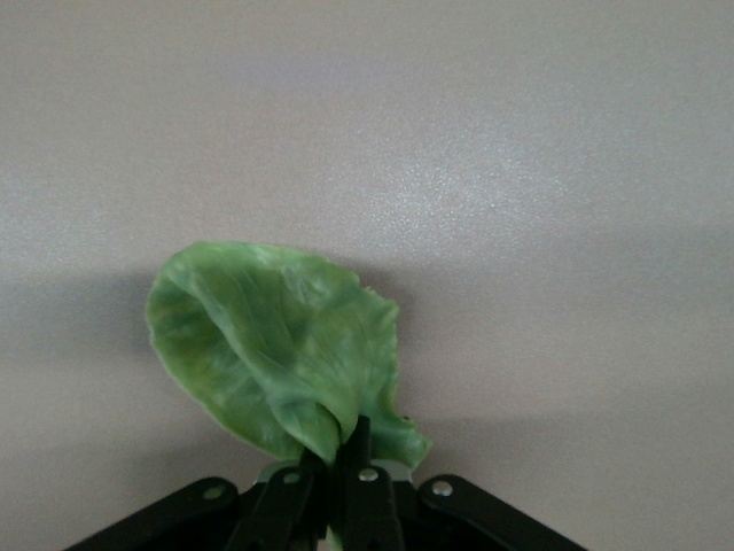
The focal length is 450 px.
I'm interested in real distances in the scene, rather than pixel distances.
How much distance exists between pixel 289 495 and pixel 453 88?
133 mm

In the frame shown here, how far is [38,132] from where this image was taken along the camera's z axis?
0.491ft

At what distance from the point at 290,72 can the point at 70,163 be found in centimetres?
8.1

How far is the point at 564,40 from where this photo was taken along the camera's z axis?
0.148m

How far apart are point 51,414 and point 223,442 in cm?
6.1

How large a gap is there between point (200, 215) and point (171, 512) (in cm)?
9.1

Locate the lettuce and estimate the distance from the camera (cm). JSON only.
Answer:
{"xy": [281, 350], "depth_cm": 14.0}

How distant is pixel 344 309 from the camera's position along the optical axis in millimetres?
148

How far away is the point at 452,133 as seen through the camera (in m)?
0.150

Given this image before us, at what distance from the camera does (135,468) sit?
0.511ft

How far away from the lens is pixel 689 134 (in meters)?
0.150

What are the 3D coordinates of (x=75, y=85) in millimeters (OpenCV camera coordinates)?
(-100, -65, 149)

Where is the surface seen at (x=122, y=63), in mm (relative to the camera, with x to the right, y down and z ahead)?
(-84, -72, 148)

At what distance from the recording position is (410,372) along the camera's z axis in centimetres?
15.4

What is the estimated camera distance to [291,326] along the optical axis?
14.4cm
